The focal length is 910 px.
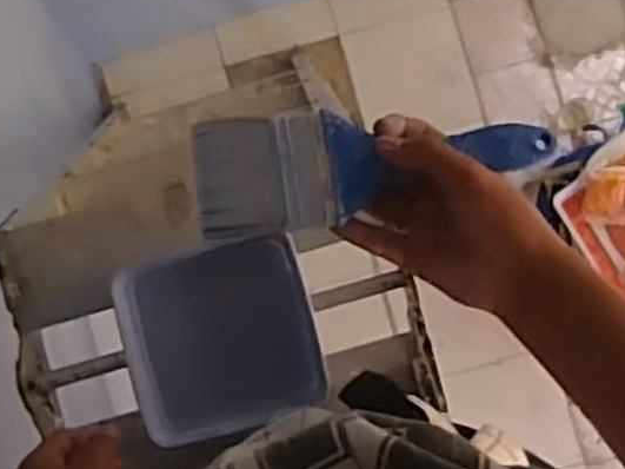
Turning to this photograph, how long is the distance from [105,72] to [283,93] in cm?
49.5

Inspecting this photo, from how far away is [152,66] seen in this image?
1.986 meters

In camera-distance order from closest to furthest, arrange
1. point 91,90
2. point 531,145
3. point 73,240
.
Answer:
point 531,145 → point 73,240 → point 91,90

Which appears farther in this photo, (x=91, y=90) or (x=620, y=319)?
(x=91, y=90)

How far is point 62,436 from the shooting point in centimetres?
64.0

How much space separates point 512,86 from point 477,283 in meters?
1.675

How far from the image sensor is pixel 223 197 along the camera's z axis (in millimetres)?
530

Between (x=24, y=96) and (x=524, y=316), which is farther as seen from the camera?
(x=24, y=96)

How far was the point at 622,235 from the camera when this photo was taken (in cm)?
172.1

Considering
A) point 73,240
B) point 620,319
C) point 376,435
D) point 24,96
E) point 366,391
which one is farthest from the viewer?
point 24,96

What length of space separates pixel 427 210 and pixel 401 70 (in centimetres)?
160.3

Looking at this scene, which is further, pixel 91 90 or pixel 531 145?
pixel 91 90

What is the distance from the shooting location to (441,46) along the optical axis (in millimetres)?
2103

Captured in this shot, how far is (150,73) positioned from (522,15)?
2.821 feet

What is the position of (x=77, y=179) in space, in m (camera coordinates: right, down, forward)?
(-0.277, -0.064, 1.068)

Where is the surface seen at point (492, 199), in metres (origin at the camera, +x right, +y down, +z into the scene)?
(0.102, -0.020, 0.515)

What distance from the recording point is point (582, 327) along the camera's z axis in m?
0.506

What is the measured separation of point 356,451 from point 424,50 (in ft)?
5.805

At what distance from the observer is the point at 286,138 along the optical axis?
533mm

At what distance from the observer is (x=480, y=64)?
6.945ft

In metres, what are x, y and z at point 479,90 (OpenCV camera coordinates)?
(0.391, -0.337, 2.127)

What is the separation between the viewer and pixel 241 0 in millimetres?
1915

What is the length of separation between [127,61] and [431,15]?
693mm
